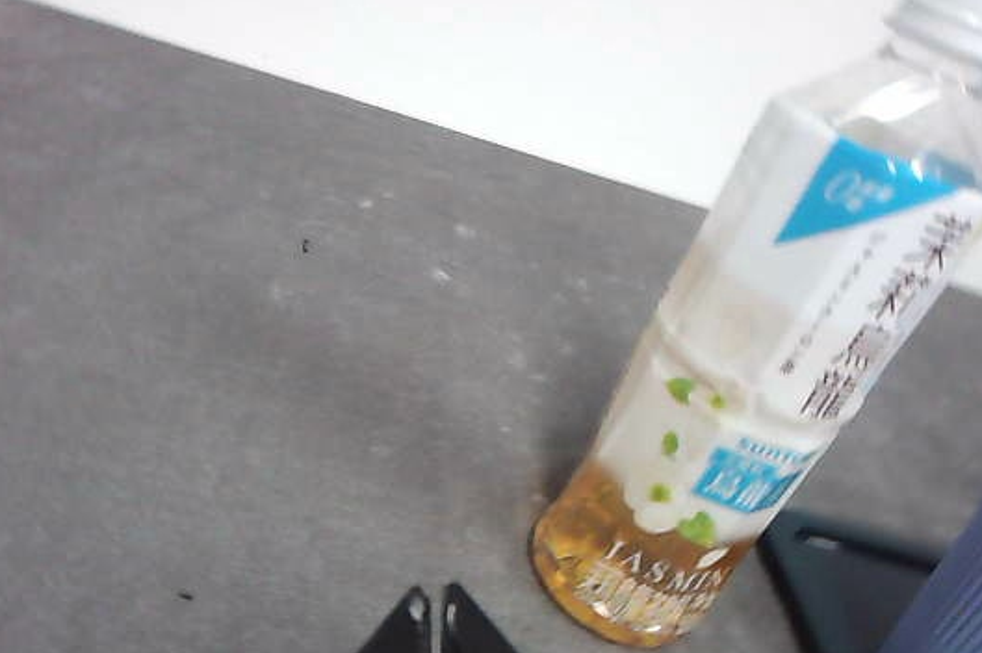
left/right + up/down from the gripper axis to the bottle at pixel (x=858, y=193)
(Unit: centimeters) 9.8 centimetres right, 4.9 centimetres up.
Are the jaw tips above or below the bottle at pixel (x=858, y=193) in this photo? Below.
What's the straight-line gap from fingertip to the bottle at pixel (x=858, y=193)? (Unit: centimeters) 14.7 centimetres.
